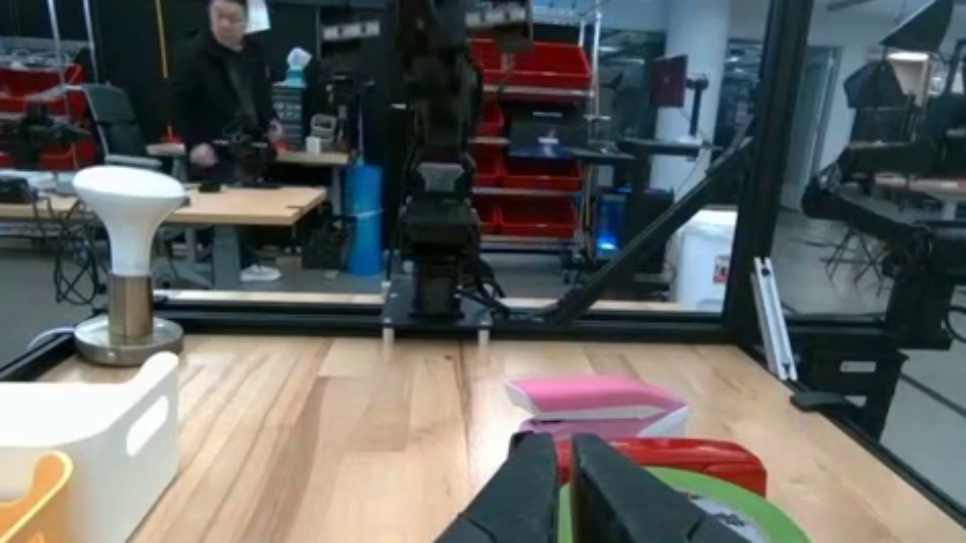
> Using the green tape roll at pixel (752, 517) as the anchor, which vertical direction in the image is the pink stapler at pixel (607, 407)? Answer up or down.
up
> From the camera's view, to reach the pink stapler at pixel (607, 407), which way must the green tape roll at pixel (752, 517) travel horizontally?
left
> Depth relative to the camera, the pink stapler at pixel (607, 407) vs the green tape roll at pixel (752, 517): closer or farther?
farther
